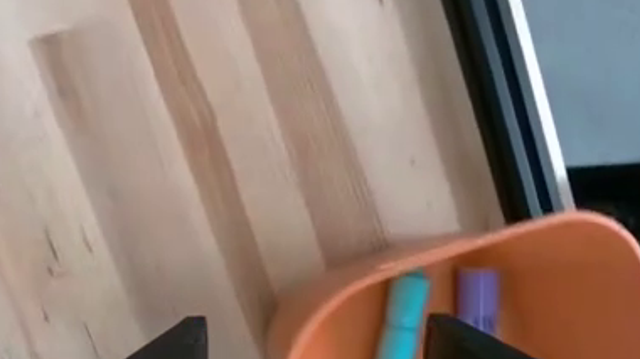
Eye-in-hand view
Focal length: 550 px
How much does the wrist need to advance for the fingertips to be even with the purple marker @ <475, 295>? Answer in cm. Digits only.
13.4
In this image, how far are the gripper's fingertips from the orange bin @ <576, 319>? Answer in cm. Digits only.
17.3
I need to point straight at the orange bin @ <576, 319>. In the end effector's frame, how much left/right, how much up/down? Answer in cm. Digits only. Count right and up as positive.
(12.0, -5.7)
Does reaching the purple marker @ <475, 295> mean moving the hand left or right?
right
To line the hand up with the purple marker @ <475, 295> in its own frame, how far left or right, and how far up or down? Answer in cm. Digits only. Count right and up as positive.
(8.4, -5.6)
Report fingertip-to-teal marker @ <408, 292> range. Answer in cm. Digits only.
15.3
